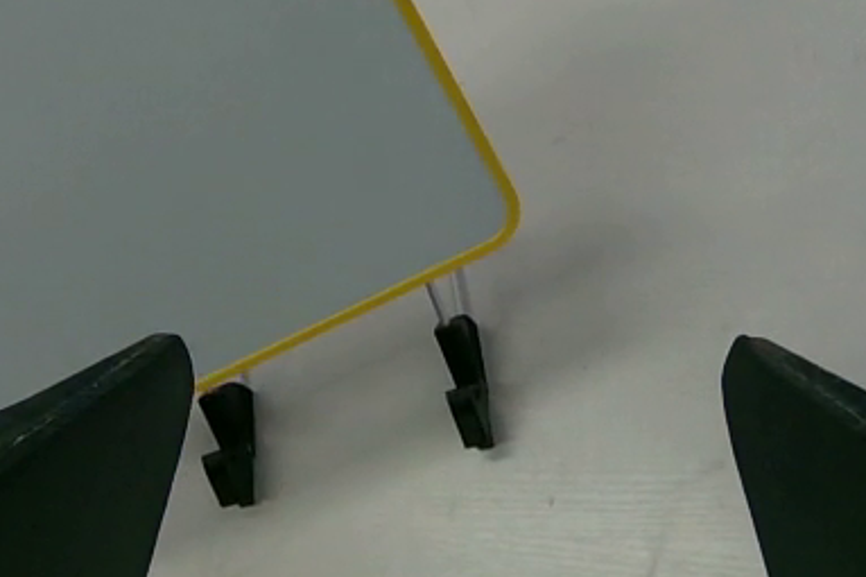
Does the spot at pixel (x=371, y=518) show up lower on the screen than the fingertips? Yes.
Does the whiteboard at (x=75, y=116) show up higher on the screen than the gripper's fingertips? Yes.
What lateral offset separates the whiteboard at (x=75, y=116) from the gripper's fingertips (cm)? Maybe 14 cm left.
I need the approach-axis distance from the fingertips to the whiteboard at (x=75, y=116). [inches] Roughly 6 in.
